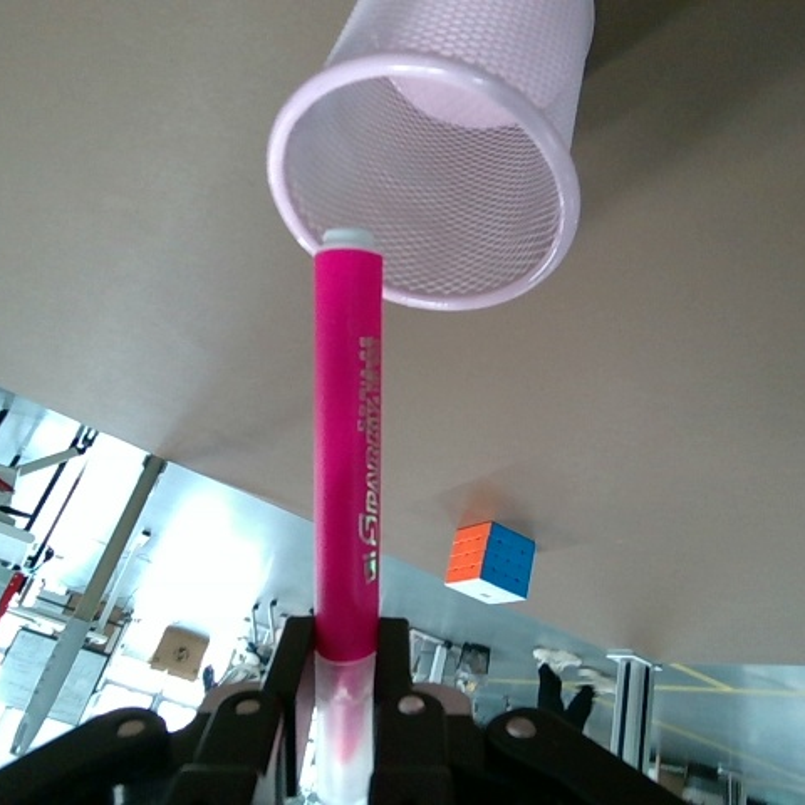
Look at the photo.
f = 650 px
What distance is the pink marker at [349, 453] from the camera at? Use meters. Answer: ~0.140 m
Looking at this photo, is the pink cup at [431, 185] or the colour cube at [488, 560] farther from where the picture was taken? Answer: The colour cube
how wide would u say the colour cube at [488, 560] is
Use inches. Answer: ~3.4 in
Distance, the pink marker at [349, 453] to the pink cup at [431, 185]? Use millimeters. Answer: ~129 mm
